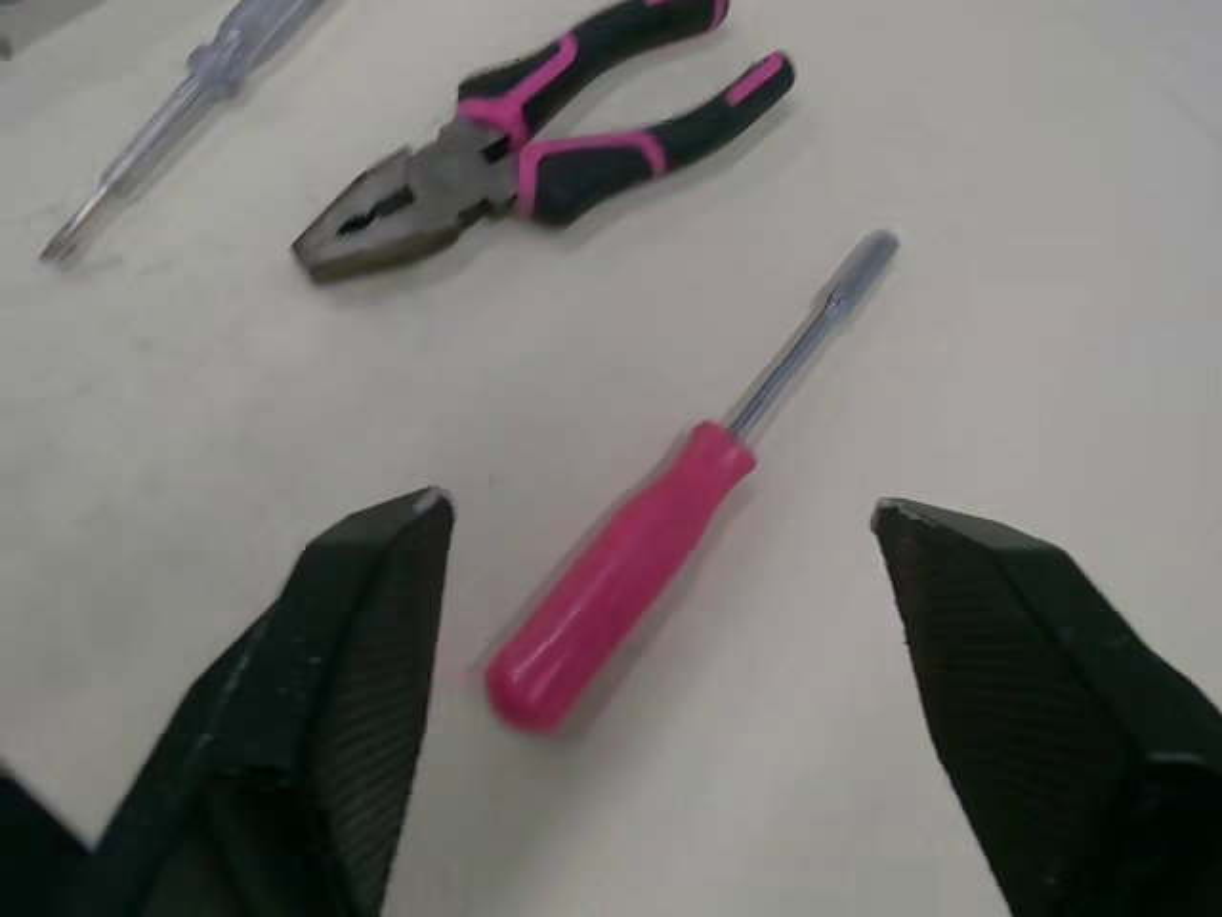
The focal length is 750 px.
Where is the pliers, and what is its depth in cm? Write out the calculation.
Pixel: (409, 209)
Endpoints: (497, 67), (574, 221)
Apparent size = √((574 − 497)² + (221 − 67)²) = 172 px
Actual size ≈ 4.6 cm
Depth = focal length × actual size / apparent size = 750 × 4.6 / 172 = 20.1 cm
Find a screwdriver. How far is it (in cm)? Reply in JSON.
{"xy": [537, 677], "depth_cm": 16.0}
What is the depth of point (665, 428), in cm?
20.1
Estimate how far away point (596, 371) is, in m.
0.20
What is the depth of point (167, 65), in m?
0.20
